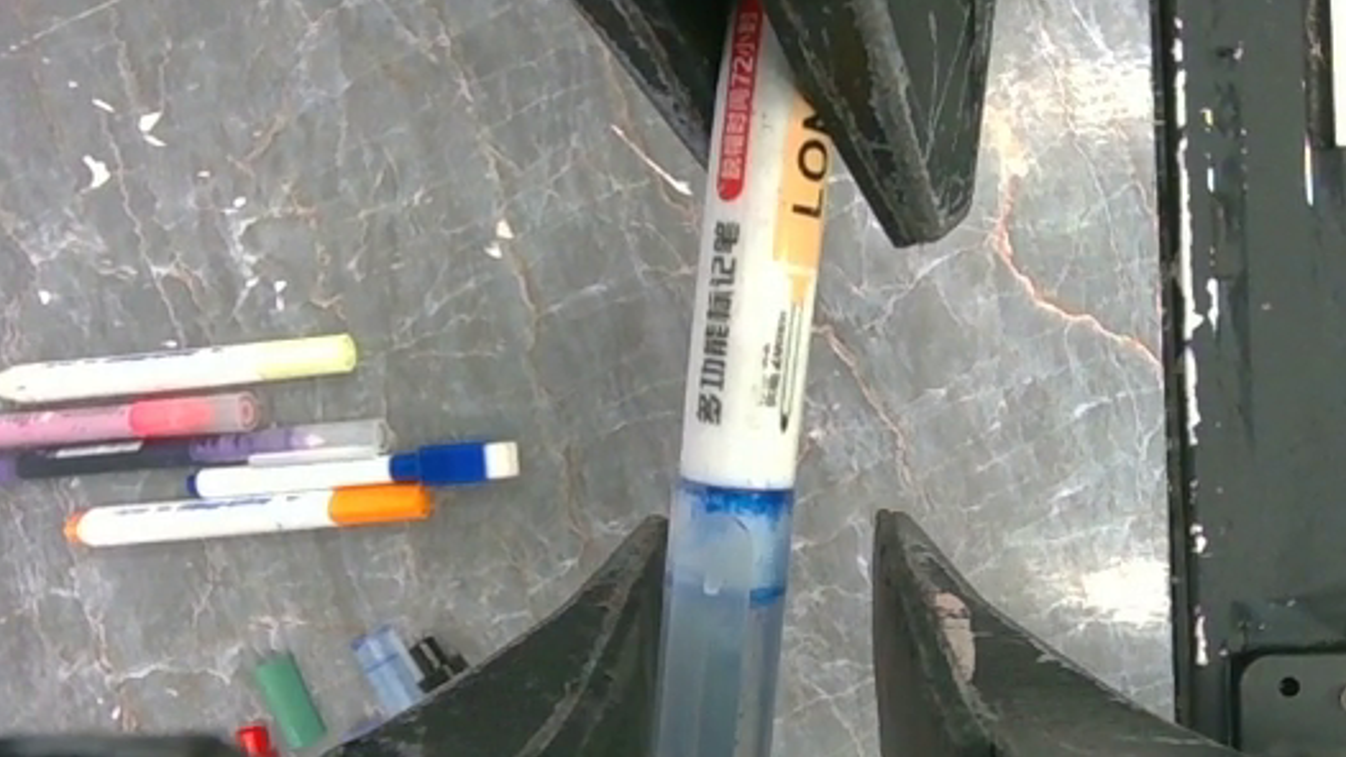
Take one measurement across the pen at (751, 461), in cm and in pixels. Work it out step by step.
Physical size ≈ 1.0 cm
Opposite edges: (681, 455), (793, 466)
Size in pixels = √((793 - 681)² + (466 - 455)²) = 113 px
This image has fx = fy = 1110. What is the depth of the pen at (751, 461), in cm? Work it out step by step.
Distance = focal length × physical size / size in pixels = 1110 × 1.0 / 113 = 9.8 cm
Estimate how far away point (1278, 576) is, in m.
0.34
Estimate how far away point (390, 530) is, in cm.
36.5
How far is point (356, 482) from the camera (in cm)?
35.8
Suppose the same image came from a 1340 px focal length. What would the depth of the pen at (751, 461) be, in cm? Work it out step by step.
Distance = focal length × physical size / size in pixels = 1340 × 1.0 / 113 = 11.9 cm
